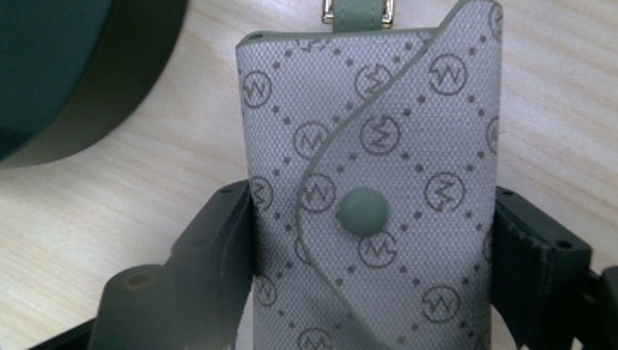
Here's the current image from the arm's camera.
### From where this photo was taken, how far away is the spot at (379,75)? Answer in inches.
3.0 in, roughly.

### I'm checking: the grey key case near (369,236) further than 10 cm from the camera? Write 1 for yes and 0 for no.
0

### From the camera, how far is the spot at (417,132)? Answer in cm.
Roughly 7.4 cm.

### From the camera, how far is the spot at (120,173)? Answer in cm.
It's 13.1 cm away.

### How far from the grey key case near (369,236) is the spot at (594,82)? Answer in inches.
roughly 3.3 in

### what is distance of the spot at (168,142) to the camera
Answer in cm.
That's 12.7 cm.

